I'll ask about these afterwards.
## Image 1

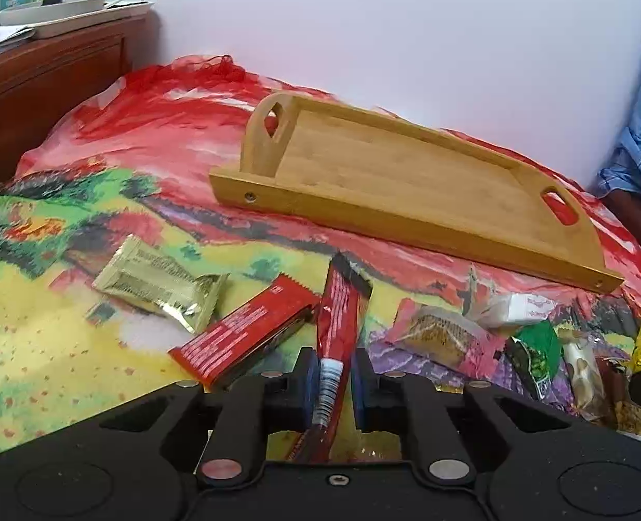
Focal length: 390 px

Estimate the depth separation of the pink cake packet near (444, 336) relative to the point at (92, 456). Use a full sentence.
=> The range offset of the pink cake packet near (444, 336) beyond the point at (92, 456) is 144 millimetres.
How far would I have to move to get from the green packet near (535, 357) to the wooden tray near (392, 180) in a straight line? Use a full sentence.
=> Between the green packet near (535, 357) and the wooden tray near (392, 180), the distance is 212 millimetres.
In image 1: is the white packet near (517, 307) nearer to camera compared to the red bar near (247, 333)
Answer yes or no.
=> no
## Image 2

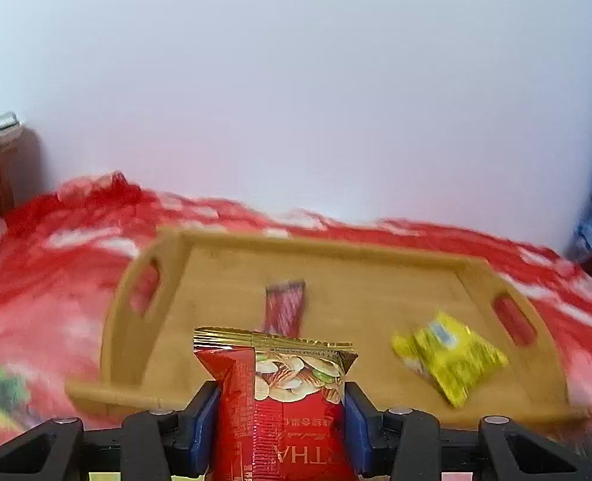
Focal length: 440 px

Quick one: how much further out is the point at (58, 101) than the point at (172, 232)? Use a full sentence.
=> Along the viewing axis, the point at (58, 101) lies beyond the point at (172, 232) by 135 millimetres.
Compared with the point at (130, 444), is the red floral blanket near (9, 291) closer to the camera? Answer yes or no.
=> no
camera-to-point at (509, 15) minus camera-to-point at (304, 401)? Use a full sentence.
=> The front-to-back separation from the point at (304, 401) back to the point at (509, 15) is 429 millimetres.
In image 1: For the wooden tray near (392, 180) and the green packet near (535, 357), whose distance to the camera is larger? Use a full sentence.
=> Comparing the wooden tray near (392, 180) with the green packet near (535, 357), the object at greater depth is the wooden tray.
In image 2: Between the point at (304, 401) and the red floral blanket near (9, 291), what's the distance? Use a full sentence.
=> A straight line from the point at (304, 401) to the red floral blanket near (9, 291) would be 391 millimetres long.
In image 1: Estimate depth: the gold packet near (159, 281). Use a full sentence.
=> The distance between the camera and the gold packet near (159, 281) comes out to 203 millimetres.
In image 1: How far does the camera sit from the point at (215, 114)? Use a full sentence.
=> The point at (215, 114) is at a depth of 424 millimetres.
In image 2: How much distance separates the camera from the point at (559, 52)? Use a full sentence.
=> Relative to the camera, the point at (559, 52) sits at a depth of 570 millimetres.
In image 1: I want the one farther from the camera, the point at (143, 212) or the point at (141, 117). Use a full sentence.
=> Depth comparison of the point at (143, 212) and the point at (141, 117): the farther is the point at (141, 117).
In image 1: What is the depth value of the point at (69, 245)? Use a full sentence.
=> Measured from the camera, the point at (69, 245) is 219 millimetres away.
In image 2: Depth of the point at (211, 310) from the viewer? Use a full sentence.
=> From where the picture was taken, the point at (211, 310) is about 367 millimetres away.
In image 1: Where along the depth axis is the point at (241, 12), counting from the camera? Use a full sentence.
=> Looking through the camera, the point at (241, 12) is about 562 millimetres away.
